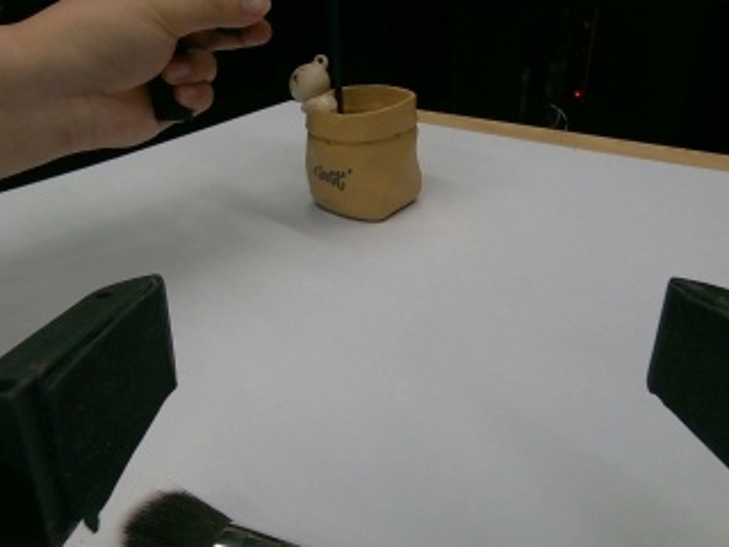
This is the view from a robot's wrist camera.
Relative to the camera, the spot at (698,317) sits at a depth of 0.08 m.
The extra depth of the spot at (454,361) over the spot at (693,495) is 0.07 m.
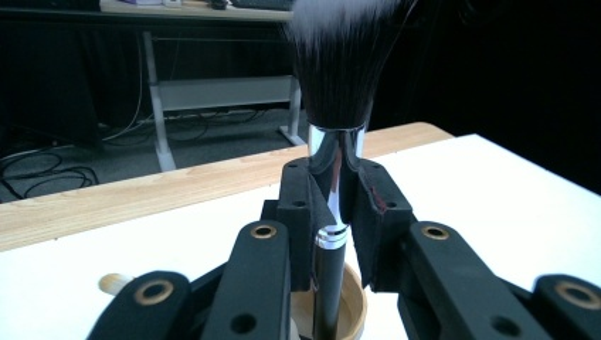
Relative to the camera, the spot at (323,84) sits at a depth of 0.08 m.
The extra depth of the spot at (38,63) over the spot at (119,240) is 0.98 m.
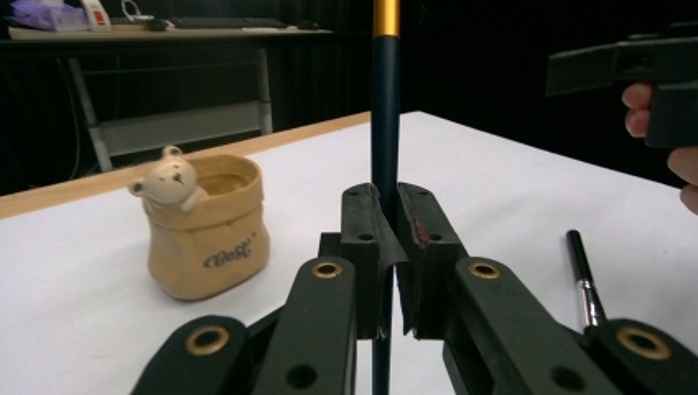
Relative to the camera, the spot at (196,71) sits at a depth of 1.60 m.
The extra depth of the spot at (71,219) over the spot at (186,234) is 0.11 m.
